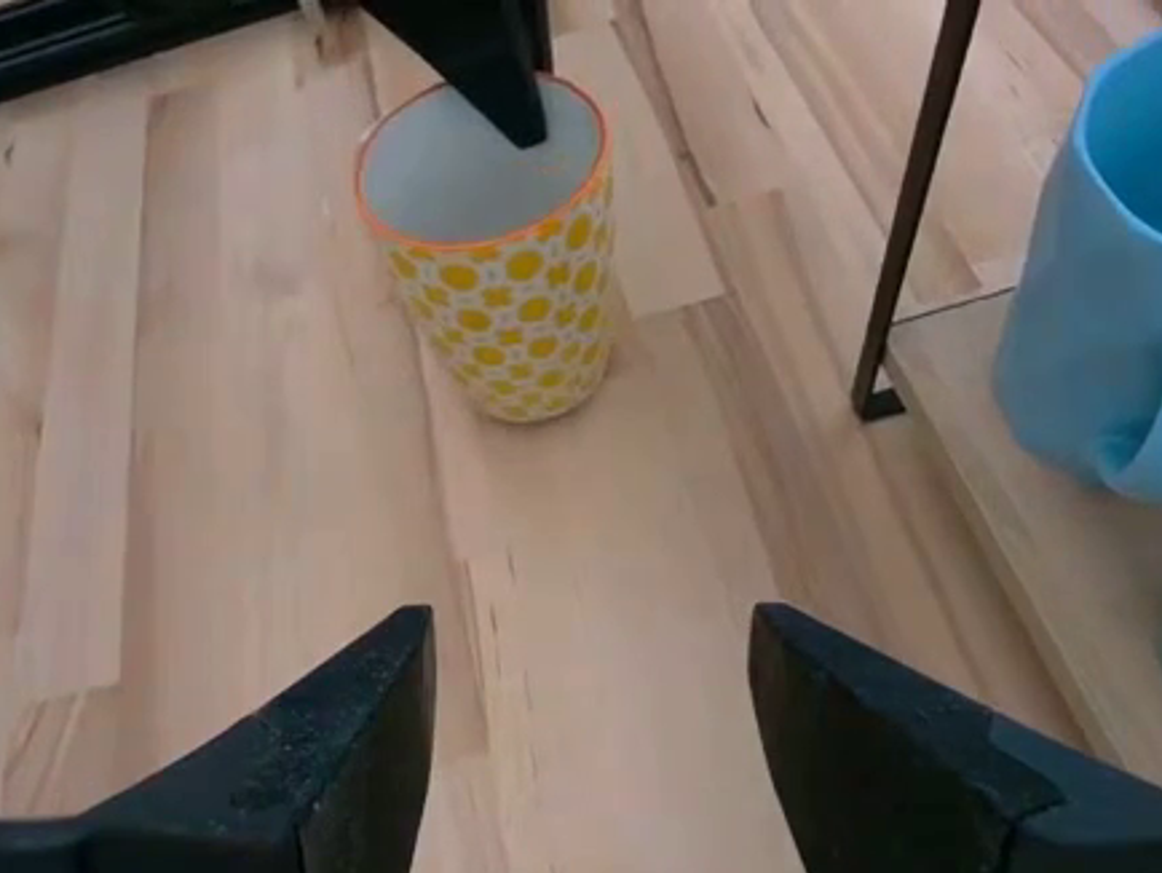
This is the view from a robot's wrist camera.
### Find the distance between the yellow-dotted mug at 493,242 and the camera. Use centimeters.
26.5 centimetres

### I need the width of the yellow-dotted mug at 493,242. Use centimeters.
8.0 centimetres

